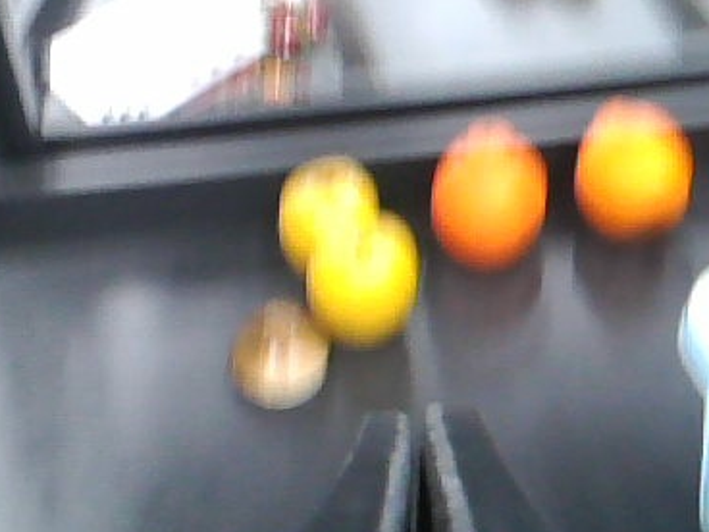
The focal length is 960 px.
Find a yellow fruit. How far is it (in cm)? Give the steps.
Pixel: (363, 280)
Edges: (363, 224), (363, 347)
Span in pixels = 347 - 224 = 123 px
True span: about 8.9 cm
Depth = focal length * true span / span in pixels = 960 * 8.9 / 123 = 69.5 cm
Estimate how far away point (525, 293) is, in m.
0.733
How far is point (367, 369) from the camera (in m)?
0.667
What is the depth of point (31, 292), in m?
0.753
